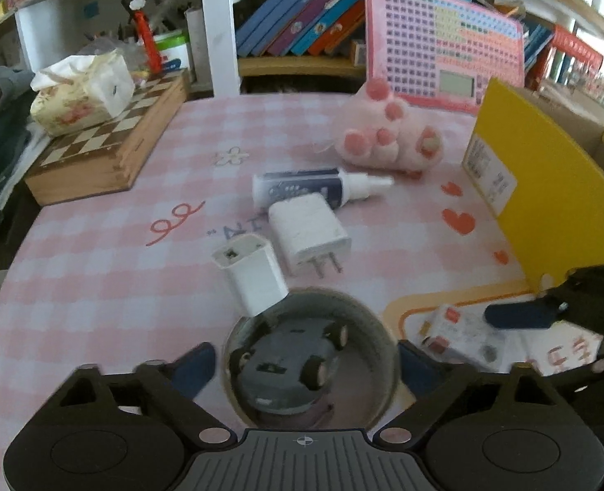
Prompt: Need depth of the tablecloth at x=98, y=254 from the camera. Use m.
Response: roughly 0.227 metres

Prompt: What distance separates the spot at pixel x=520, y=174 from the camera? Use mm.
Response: roughly 219 millimetres

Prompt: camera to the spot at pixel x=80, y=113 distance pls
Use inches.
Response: roughly 10.5 inches

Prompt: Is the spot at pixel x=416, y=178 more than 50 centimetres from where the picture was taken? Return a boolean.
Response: false

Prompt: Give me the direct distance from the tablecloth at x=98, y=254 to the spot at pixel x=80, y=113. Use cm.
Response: roughly 18.5 centimetres

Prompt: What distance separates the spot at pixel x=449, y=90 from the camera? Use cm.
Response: roughly 42.2 centimetres

